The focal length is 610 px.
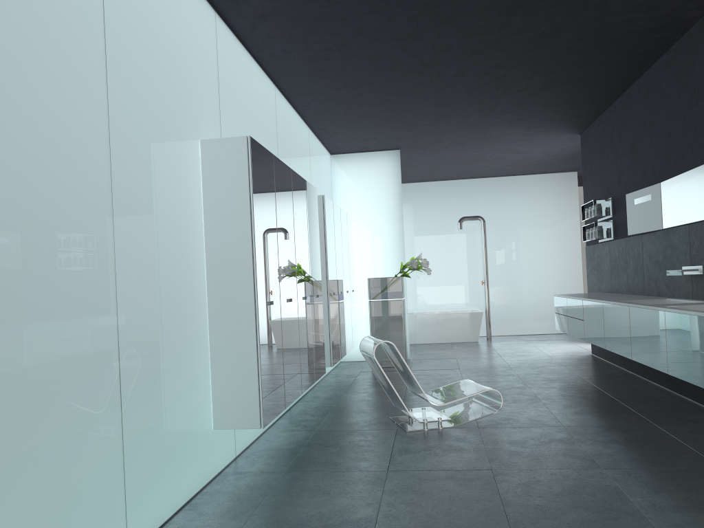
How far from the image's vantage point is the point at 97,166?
10.5 ft

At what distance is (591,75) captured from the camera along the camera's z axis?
7.35 m

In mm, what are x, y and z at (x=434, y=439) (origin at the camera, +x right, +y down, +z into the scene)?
(728, 1439, 5401)

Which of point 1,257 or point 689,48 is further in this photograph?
point 689,48

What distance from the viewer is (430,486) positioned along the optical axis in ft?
13.7

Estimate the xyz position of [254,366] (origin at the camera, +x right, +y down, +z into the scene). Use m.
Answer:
(-0.73, 0.67, 4.60)

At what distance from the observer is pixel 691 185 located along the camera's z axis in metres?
6.12

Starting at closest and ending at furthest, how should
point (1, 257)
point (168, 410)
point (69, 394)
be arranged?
point (1, 257)
point (69, 394)
point (168, 410)

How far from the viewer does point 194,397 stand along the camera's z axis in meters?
4.31

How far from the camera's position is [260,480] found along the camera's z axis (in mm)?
4499

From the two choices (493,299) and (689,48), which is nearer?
(689,48)

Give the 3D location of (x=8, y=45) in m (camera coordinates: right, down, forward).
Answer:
(-1.43, -0.97, 2.54)

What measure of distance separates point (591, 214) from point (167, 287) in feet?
24.0

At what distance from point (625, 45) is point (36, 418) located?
6.46m

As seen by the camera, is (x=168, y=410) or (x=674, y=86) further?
(x=674, y=86)

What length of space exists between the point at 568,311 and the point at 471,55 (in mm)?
4091

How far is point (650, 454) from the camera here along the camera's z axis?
4680 mm

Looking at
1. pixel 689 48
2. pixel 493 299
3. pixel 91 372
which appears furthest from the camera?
pixel 493 299

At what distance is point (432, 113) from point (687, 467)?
19.2 feet

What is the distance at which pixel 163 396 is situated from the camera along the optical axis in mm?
3822

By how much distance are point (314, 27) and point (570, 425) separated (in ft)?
14.4

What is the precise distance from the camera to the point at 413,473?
4490mm

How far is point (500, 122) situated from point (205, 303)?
642 cm
